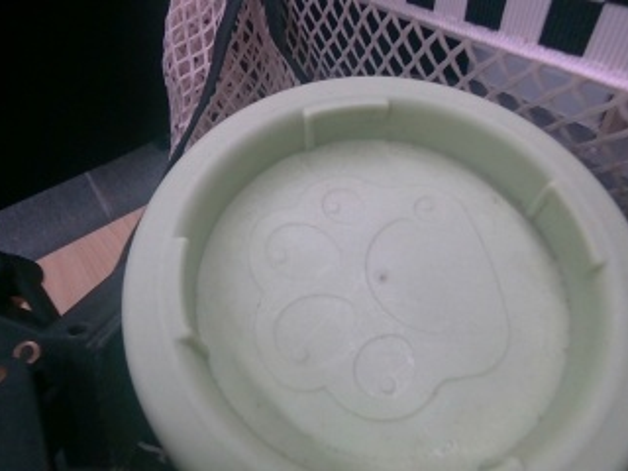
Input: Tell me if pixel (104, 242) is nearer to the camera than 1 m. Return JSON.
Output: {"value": true}
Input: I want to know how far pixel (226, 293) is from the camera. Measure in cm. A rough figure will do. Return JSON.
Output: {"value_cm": 7}
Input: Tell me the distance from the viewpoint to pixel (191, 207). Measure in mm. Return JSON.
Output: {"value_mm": 73}
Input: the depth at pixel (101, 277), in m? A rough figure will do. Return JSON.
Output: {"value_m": 0.45}
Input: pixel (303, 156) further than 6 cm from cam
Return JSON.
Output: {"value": true}
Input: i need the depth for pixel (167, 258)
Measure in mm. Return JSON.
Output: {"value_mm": 68}
